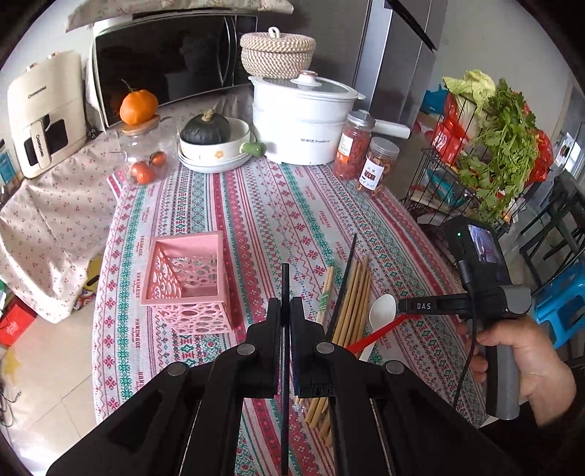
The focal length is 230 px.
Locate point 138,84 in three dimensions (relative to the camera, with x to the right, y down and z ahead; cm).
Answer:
(-34.9, -38.5, 33.7)

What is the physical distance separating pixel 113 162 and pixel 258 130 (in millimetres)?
409

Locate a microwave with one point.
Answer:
(165, 62)

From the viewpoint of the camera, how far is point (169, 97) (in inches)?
17.05

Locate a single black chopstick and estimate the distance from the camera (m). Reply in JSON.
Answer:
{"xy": [284, 289], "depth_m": 0.134}

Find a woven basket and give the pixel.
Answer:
(276, 51)

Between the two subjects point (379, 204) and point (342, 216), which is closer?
point (342, 216)

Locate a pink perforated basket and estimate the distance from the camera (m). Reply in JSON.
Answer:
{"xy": [187, 282], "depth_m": 0.273}

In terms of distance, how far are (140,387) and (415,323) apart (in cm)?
38.4

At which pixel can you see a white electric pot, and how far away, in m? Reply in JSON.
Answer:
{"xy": [304, 121], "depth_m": 0.390}

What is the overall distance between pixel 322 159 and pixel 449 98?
374 mm

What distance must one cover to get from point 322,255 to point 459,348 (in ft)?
0.902

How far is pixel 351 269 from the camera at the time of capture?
332mm

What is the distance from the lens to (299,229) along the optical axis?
374 mm

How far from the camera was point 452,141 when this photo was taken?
1.263 ft

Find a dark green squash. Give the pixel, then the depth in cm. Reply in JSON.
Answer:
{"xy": [207, 128], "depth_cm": 38.1}

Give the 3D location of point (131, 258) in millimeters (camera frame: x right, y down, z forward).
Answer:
(-245, 18, 296)

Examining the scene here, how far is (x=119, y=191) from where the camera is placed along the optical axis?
0.472 meters

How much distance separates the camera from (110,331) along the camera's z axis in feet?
0.728

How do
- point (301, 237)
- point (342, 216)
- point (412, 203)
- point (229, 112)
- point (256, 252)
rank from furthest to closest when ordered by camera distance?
point (229, 112) > point (412, 203) > point (342, 216) > point (301, 237) > point (256, 252)

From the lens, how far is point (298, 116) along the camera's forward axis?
1.255ft

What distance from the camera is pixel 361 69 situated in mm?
491

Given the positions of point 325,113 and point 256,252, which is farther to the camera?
point 325,113
